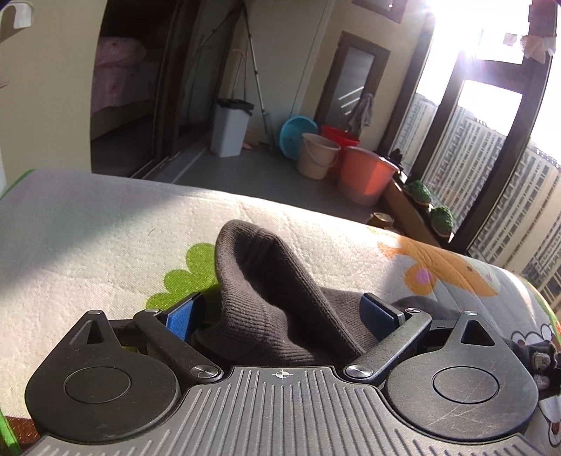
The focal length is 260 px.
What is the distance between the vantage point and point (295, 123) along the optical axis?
1.895m

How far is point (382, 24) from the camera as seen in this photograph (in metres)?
1.499

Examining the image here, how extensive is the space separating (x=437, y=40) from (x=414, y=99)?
603 millimetres

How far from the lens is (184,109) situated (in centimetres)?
177.9

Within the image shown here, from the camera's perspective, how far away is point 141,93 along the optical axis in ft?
5.197

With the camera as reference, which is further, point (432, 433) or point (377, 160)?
point (377, 160)

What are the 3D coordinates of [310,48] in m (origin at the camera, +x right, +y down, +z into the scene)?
(0.227, -1.416, 1.660)

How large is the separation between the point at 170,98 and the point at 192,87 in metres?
0.746

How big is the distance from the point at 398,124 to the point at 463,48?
962mm

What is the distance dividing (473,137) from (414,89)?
3.054ft

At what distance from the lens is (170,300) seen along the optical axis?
0.175 m

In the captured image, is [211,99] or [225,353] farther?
[211,99]

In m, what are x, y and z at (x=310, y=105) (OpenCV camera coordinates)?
(0.240, -1.038, 1.962)

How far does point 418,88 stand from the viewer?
1711 mm

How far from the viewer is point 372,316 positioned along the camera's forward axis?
4.85 inches

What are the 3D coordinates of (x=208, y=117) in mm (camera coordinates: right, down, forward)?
(-577, -910, 1888)

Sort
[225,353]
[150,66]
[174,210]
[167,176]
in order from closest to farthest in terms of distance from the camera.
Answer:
[225,353] → [174,210] → [167,176] → [150,66]

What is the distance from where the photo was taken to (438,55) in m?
1.447

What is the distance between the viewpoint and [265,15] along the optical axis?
1488 millimetres

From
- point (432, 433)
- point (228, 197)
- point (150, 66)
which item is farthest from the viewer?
point (150, 66)

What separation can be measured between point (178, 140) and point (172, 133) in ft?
0.612

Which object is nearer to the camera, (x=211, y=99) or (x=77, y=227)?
(x=77, y=227)

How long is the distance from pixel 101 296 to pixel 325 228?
0.246 m
